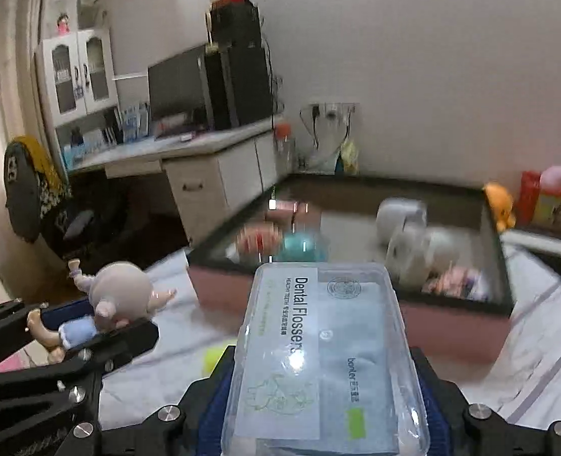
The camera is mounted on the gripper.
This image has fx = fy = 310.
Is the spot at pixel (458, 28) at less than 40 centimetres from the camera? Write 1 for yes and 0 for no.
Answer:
0
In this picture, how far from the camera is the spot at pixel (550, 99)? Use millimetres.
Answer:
roughly 805 millimetres
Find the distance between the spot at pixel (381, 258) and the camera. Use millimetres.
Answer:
roughly 318 millimetres
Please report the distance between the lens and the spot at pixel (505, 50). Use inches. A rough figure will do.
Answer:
roughly 33 inches
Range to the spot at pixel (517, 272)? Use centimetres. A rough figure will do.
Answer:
roughly 26 centimetres
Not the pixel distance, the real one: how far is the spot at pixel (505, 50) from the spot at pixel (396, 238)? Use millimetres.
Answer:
roughly 1184 millimetres
